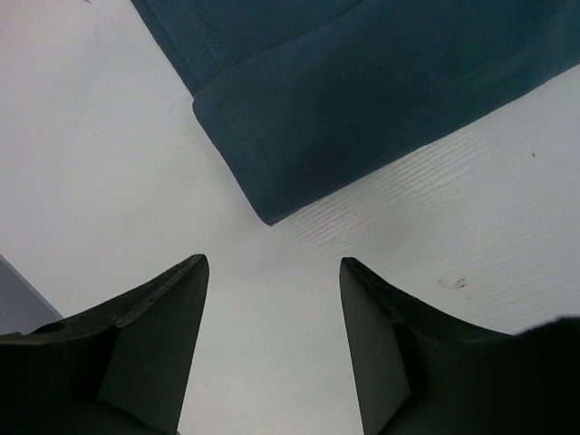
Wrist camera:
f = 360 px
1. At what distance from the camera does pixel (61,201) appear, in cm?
24.5 cm, roughly.
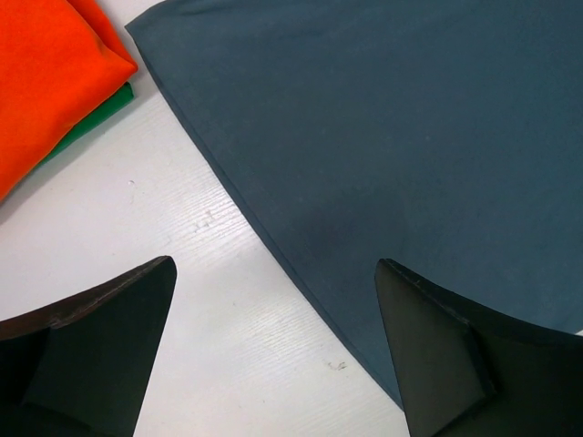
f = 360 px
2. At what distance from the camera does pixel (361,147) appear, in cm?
32.9 cm, roughly.
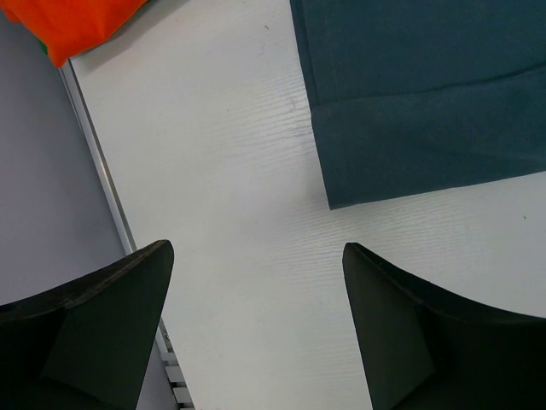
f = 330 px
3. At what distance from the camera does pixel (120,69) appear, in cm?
31.1 cm, roughly.
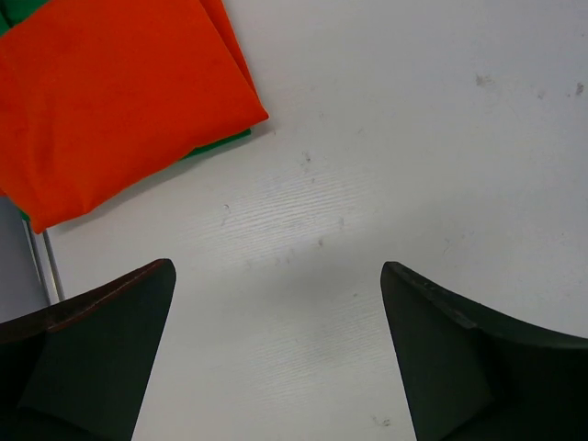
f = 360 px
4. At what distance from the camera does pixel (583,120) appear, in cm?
35.1 cm, roughly.
